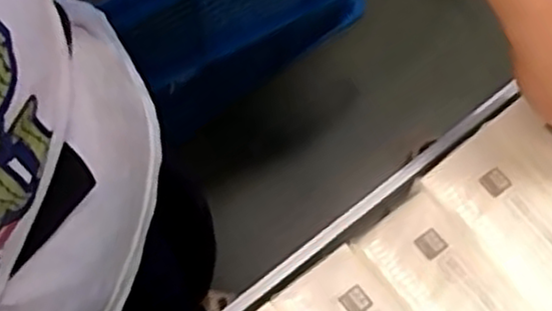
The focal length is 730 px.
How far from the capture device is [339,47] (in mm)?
1721

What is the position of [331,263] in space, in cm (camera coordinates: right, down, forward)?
(3.2, 6.3, 42.7)

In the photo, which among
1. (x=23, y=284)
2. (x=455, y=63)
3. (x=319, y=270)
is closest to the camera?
(x=23, y=284)

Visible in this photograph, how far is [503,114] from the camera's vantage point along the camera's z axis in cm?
47.4

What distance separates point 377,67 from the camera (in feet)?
5.566

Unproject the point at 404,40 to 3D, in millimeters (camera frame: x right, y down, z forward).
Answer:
(296, -264, 1695)

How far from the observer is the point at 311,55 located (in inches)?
68.02

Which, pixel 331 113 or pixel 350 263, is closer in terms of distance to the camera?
pixel 350 263

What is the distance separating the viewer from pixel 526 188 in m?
0.450

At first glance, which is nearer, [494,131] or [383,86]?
[494,131]

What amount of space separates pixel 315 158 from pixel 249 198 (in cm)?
17.9

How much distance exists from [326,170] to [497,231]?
1187 millimetres

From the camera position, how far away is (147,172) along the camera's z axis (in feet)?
1.592

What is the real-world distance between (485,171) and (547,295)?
0.083 metres

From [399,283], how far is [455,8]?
1.357m

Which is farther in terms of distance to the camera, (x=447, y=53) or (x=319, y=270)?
(x=447, y=53)

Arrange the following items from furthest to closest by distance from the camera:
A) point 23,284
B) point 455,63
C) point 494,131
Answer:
point 455,63 > point 494,131 > point 23,284

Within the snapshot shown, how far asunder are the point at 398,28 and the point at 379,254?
52.77 inches

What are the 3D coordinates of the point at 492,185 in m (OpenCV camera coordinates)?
(0.133, 0.018, 0.451)

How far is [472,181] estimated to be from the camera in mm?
453

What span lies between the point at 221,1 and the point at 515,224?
586 millimetres

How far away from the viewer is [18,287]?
1.243 ft

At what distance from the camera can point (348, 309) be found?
415mm
